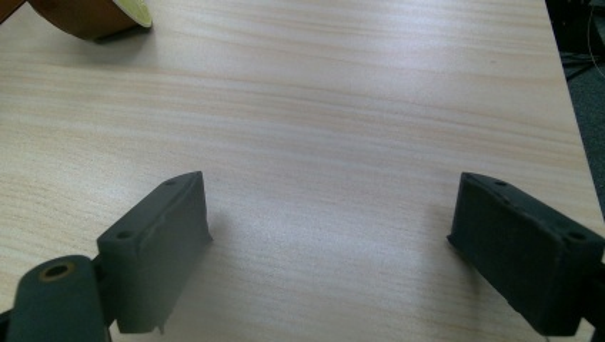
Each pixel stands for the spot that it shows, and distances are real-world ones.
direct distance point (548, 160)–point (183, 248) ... 13.2 cm
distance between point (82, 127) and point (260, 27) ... 9.1 cm
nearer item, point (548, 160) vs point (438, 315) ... point (438, 315)
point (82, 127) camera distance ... 12.4 cm
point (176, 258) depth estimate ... 7.1 cm
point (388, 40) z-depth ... 14.9 cm
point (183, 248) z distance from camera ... 7.5 cm
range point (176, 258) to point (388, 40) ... 13.4 cm
